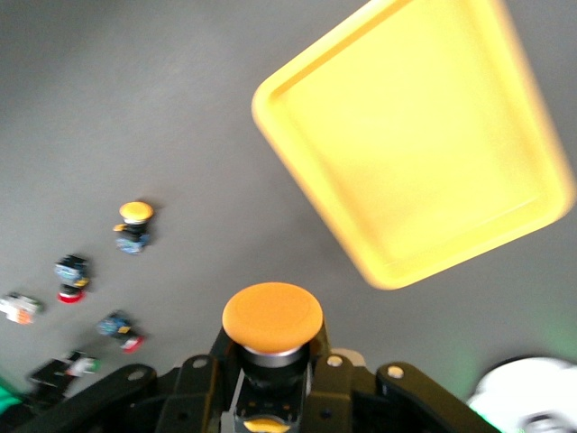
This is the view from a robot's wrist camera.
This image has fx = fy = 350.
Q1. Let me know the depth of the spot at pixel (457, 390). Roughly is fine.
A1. Approx. 61 cm

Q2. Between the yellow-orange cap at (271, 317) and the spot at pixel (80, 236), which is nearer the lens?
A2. The yellow-orange cap at (271, 317)

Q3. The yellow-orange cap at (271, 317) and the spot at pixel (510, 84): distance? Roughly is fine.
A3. Approx. 39 cm

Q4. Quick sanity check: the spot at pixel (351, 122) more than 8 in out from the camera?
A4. Yes

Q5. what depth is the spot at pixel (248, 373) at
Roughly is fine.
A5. Approx. 13 cm

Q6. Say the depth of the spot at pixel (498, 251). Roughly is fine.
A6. Approx. 48 cm

